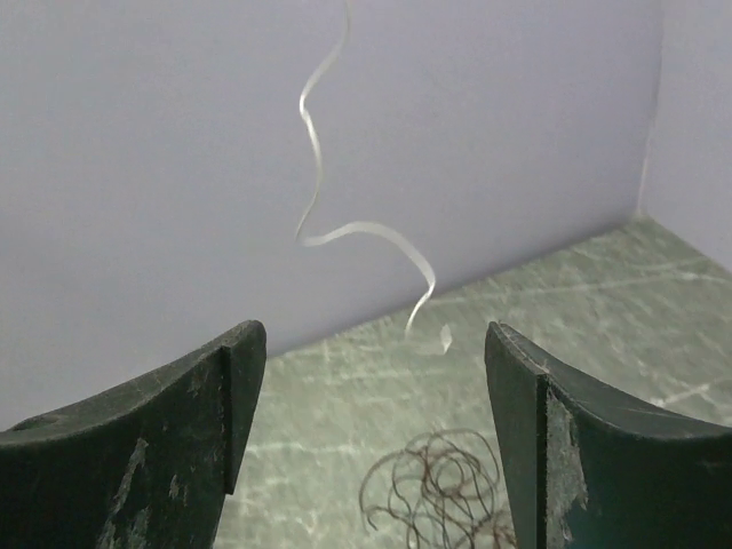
* **distance from camera to the spot at (581,105):** 63 cm
* **measured distance the spot at (703,148) to the spot at (350,32):** 46 cm
* **the spot at (167,452) distance from the spot at (100,33):** 50 cm
* **camera-to-spot at (415,491) distance:** 50 cm
* **estimated 3D distance, the spot at (415,491) to the spot at (495,467):** 9 cm
